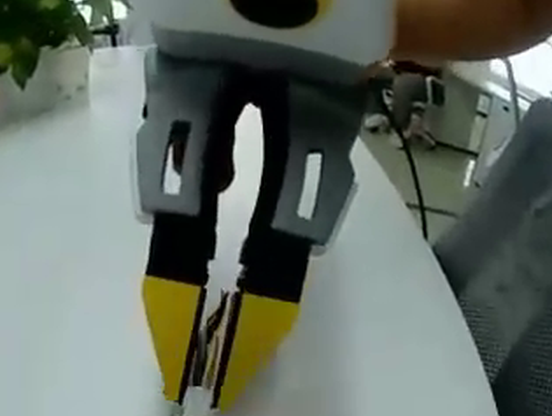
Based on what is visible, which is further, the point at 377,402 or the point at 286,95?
the point at 377,402

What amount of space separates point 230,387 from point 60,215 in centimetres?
24.2

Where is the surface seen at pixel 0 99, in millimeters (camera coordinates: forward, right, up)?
(499, -455, 221)

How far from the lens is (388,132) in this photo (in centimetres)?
317.1

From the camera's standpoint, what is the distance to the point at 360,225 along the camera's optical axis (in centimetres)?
31.8

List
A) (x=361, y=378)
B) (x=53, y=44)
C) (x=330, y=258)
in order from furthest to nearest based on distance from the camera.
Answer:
1. (x=53, y=44)
2. (x=330, y=258)
3. (x=361, y=378)

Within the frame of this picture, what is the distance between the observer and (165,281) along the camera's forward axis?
0.392 ft

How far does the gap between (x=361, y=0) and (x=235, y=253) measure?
0.652ft

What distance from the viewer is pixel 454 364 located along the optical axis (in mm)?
198

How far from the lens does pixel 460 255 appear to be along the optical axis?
0.944ft

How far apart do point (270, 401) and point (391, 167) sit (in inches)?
98.93

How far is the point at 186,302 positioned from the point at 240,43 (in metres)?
0.09

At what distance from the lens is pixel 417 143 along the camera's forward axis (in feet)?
10.45

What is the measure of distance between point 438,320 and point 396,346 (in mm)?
47

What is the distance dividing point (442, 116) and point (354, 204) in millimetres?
3168

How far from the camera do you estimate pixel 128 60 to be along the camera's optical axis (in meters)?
1.13

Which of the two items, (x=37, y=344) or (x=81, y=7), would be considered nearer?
(x=37, y=344)

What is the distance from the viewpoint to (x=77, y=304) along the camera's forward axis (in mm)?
198

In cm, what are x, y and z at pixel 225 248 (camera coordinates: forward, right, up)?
(26.5, -3.7, -2.9)

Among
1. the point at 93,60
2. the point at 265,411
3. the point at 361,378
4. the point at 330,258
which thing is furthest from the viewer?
the point at 93,60

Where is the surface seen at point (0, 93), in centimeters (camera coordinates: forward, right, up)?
(49.4, -45.1, 23.0)

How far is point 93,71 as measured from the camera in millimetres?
972

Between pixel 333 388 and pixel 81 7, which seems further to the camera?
pixel 81 7
